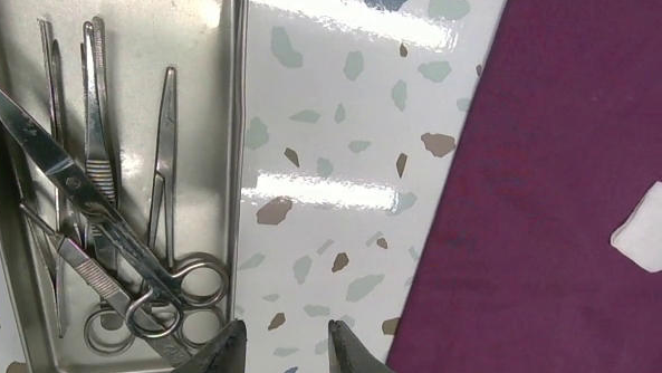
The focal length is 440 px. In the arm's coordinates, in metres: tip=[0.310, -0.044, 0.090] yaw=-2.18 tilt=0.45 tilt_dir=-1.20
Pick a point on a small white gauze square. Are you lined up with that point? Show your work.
Small white gauze square: pixel (637, 238)
Spot straight below the gripper: (252, 231)
Gap right in the image ≈ 0.261 m
Gap up in the image ≈ -0.032 m
Image right, in the arm's axes = (cos(yaw), sin(yaw)) = (cos(-2.18), sin(-2.18)) = (-0.572, -0.820)
Image up, in the arm's axes = (-sin(yaw), cos(yaw)) = (0.820, -0.572)
Move = gap right · image right + gap up · image up = 0.261 · (-0.572, -0.820) + (-0.032) · (0.820, -0.572) = (-0.176, -0.196) m
Goal = tip + move = (0.310, -0.044) + (-0.176, -0.196) = (0.134, -0.240) m
Distance to move = √((-0.176)² + (-0.196)²) = 0.263 m
Lined up (within 0.02 m)? 0.263 ≥ 0.02, so no
